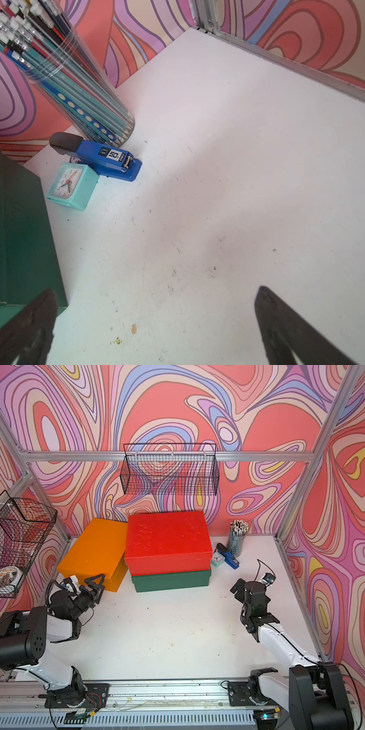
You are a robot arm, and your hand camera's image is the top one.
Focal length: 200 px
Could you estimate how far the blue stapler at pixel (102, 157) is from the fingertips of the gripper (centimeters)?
Approximately 22 centimeters

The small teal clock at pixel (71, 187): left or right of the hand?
Left

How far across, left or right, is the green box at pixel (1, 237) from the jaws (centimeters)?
17 centimeters left

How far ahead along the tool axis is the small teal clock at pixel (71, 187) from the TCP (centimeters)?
Approximately 20 centimeters

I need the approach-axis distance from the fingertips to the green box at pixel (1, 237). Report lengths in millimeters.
Approximately 111 millimeters

